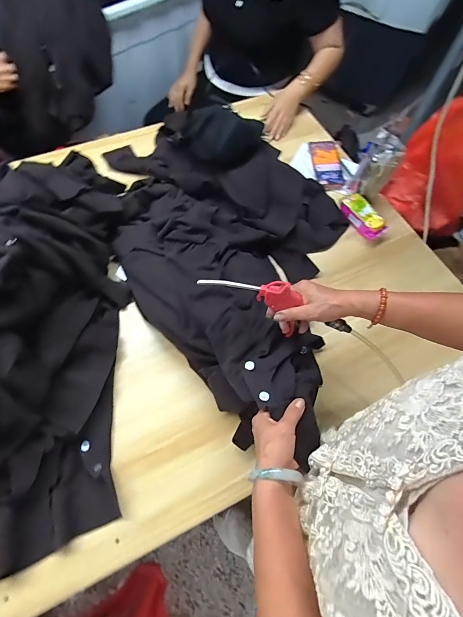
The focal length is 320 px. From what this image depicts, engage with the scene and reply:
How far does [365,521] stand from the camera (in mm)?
273

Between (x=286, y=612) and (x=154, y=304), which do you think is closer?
(x=286, y=612)

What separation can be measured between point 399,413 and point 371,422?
40 millimetres

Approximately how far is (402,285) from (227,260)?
16.99 inches

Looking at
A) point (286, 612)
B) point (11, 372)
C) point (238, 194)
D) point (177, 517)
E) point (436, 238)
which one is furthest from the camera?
point (436, 238)

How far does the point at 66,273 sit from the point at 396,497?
59.1 cm

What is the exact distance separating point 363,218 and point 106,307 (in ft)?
2.144

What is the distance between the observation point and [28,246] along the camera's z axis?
0.529 meters

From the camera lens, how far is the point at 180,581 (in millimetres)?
1080

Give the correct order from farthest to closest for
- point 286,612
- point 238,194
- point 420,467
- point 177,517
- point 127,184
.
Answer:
point 127,184 > point 238,194 > point 177,517 > point 286,612 > point 420,467

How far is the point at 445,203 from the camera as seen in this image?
915mm

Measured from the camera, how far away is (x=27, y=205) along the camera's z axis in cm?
55.6

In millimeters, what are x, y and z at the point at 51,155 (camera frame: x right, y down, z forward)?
(-489, -416, 837)

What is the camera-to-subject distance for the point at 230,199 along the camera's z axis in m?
0.799

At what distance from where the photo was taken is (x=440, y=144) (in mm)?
843

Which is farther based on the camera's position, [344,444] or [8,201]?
[8,201]

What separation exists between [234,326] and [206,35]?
1033 millimetres

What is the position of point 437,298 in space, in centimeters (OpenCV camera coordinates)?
(28.8, -1.5, 46.5)

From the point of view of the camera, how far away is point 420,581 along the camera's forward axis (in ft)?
0.698

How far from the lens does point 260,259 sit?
2.400 ft

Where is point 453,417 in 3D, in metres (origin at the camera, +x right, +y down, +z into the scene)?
(0.170, 0.084, 0.257)

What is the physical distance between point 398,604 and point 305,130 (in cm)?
109.1

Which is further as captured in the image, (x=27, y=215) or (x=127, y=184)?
(x=127, y=184)
